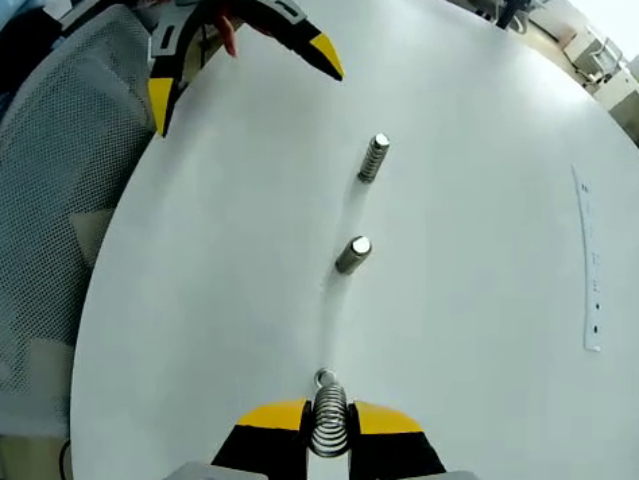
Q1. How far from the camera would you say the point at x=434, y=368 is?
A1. Roughly 21.6 centimetres.

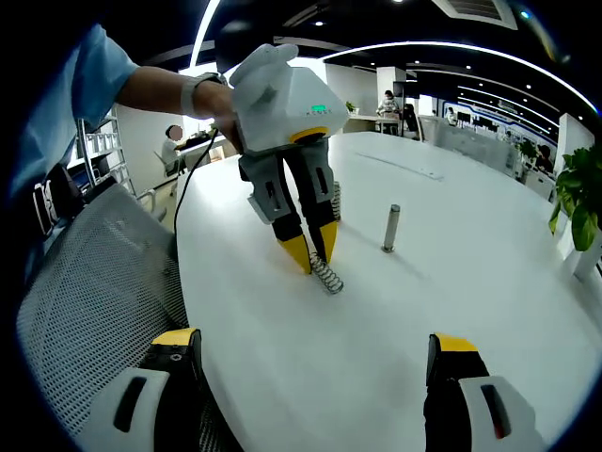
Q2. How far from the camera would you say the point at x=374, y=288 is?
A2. Roughly 18.9 centimetres.

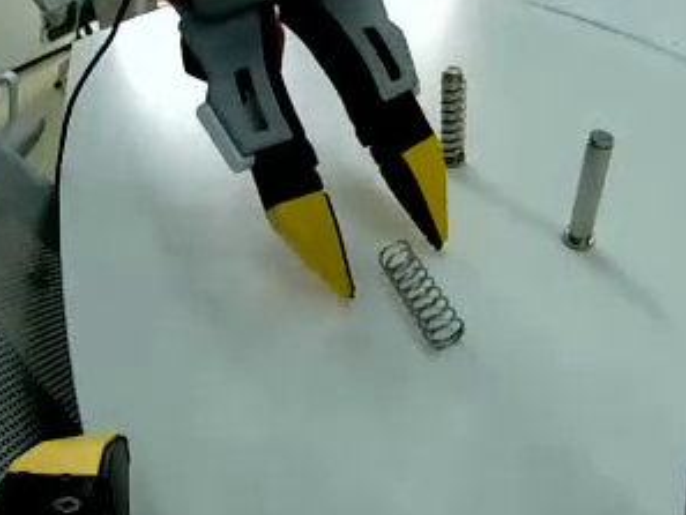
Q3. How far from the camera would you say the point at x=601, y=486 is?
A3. Roughly 13.4 centimetres.

